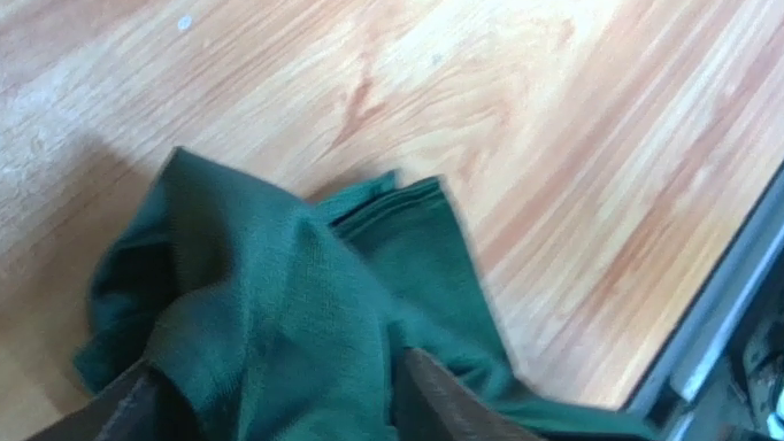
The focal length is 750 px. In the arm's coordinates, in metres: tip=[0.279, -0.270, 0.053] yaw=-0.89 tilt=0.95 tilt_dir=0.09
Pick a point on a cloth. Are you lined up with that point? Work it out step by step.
Cloth: pixel (270, 292)
Spot straight below the gripper: (264, 358)
Gap right in the image ~ 0.002 m
Gap up in the image ~ 0.014 m
Image right, in the arm's axes = (cos(yaw), sin(yaw)) = (cos(-0.89), sin(-0.89)) = (0.629, -0.777)
Image up, in the arm's axes = (-sin(yaw), cos(yaw)) = (0.777, 0.629)
Move = gap right * image right + gap up * image up = 0.002 * (0.629, -0.777) + 0.014 * (0.777, 0.629) = (0.012, 0.007) m
Goal = tip + move = (0.279, -0.270) + (0.012, 0.007) = (0.291, -0.263) m
Length of the move = sqrt(0.012**2 + 0.007**2) = 0.014 m
Lined up (within 0.02 m)? 0.014 < 0.02, so yes
